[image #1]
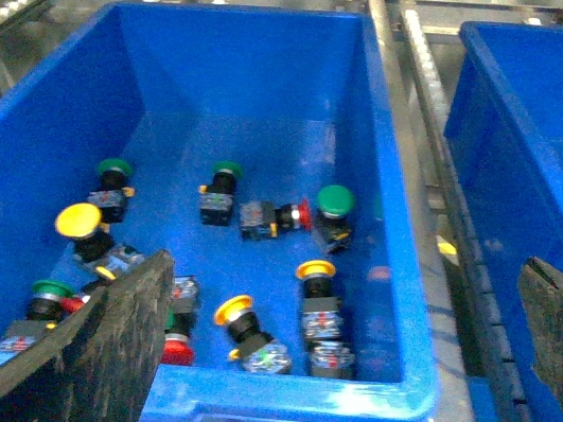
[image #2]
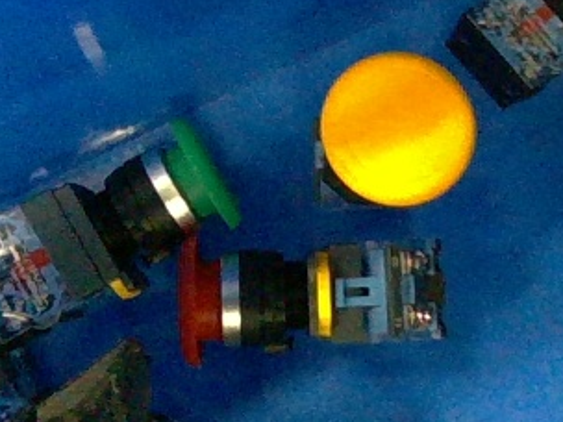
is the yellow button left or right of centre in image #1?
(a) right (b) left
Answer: (b)
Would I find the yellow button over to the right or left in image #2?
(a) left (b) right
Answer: (b)
